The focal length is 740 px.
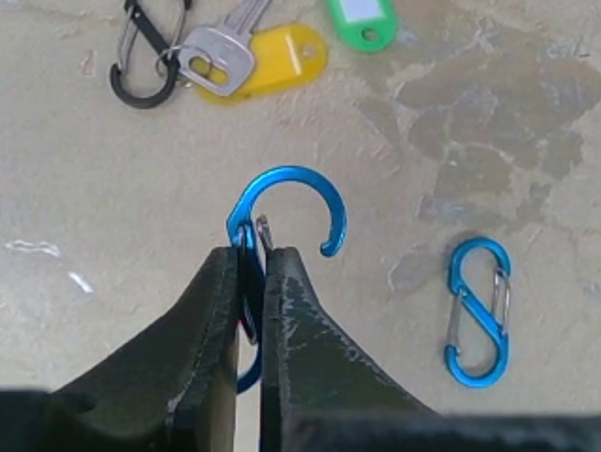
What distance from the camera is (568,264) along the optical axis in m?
0.274

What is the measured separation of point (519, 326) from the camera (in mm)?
270

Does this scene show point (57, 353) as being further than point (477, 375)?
No

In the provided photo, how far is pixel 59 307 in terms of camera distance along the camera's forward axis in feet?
0.800

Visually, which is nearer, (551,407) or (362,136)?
(551,407)

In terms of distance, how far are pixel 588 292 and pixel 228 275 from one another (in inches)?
7.58

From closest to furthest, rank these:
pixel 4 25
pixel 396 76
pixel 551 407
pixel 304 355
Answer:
pixel 551 407, pixel 304 355, pixel 4 25, pixel 396 76

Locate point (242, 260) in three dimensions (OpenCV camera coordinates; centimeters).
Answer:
(-1.1, 0.6, 13.6)

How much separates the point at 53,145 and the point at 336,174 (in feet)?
0.318

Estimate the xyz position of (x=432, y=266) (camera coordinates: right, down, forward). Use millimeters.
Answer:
(47, 14, 265)

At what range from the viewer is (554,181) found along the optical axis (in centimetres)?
27.3

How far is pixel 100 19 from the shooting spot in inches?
9.69

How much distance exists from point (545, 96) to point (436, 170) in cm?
5.2

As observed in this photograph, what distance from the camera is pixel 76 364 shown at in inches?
9.64

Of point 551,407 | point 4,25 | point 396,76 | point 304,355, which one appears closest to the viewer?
point 551,407

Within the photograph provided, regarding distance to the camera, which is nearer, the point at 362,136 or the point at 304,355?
the point at 304,355

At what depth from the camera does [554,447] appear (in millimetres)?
33

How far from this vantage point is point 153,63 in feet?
0.814

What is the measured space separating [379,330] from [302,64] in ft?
0.318

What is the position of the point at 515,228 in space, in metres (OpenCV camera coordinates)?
(0.079, 0.001, 0.270)

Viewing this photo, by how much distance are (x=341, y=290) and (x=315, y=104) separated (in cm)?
6.6

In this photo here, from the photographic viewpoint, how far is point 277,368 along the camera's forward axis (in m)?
0.087

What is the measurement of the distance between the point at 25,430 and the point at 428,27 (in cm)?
25.3
